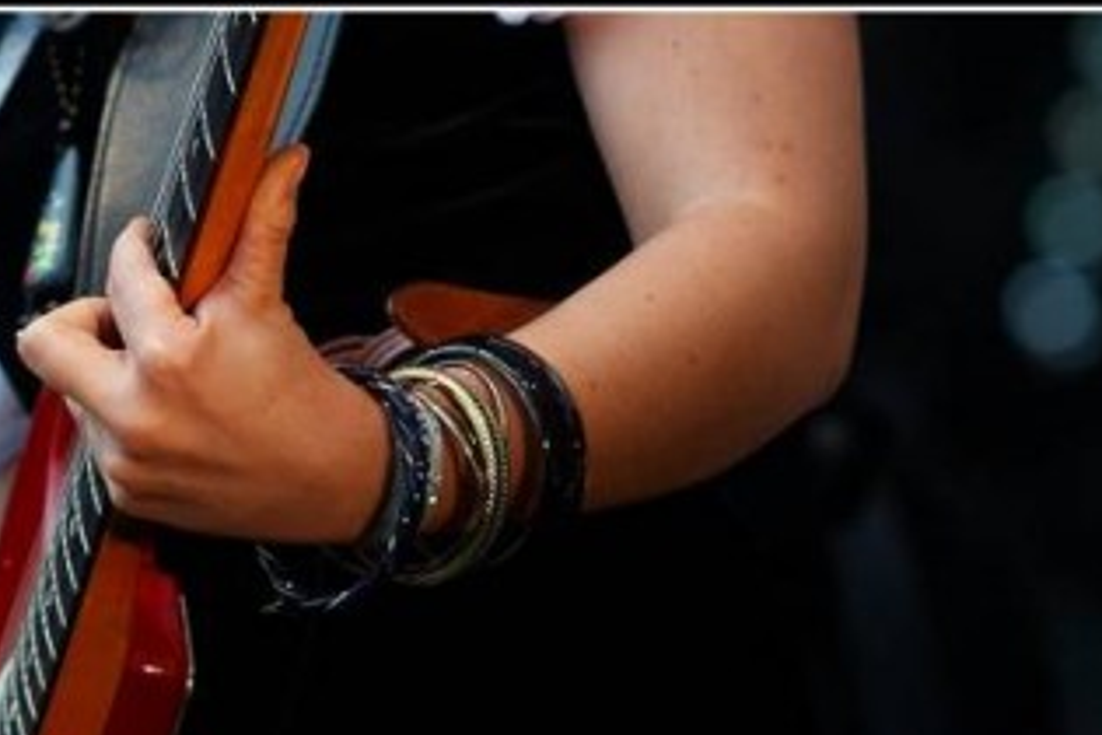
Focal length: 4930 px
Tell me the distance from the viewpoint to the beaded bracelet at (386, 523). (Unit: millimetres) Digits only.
1510
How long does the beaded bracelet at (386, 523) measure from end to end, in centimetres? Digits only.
7.0
